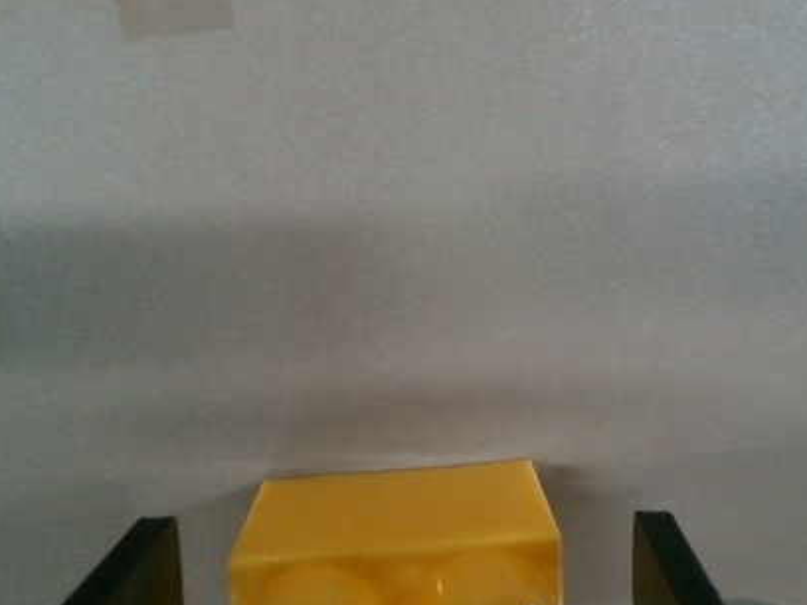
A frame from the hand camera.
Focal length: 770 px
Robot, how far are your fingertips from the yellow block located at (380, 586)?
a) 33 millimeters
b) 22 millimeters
b) 22 millimeters
